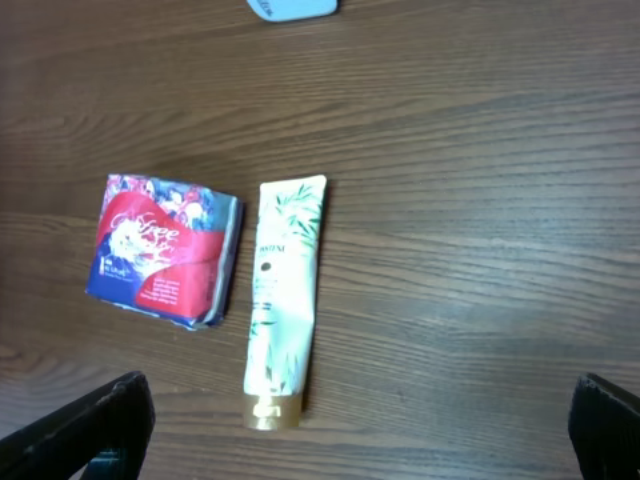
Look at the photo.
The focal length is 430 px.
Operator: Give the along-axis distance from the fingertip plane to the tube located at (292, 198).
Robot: That'd be 29.0 centimeters.
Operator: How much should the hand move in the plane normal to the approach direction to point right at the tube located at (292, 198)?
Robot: The gripper should go 6.0 centimeters left and 5.5 centimeters down.
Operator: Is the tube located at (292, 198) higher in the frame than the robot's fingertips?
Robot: Yes.
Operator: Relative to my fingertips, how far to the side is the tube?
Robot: 6.0 centimeters left, more or less.
